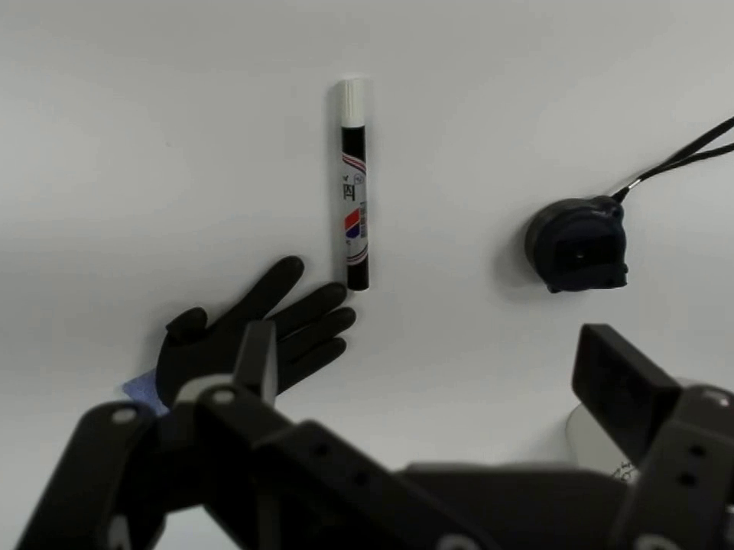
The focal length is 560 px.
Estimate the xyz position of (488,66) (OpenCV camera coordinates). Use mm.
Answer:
(75, -131, 359)

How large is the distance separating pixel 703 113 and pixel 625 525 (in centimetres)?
38.2

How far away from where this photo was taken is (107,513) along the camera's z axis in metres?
0.081

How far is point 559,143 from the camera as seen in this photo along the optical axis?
0.383 m

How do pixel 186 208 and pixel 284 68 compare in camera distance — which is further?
pixel 186 208

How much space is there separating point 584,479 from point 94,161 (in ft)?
1.192

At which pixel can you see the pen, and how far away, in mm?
[355,187], 371 mm

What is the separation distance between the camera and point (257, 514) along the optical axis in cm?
9.8

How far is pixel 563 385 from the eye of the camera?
1.541 ft

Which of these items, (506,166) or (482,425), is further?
(482,425)

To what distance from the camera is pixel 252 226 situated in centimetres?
39.2

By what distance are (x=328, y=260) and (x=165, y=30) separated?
18.4 cm

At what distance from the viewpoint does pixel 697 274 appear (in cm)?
43.3

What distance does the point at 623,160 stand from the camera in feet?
1.284

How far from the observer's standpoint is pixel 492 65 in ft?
1.177

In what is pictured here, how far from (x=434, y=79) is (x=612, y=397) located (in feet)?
0.871

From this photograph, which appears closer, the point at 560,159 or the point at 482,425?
the point at 560,159

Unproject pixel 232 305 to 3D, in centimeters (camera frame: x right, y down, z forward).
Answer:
(-10.2, 2.3, 41.8)

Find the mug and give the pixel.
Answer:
(596,443)
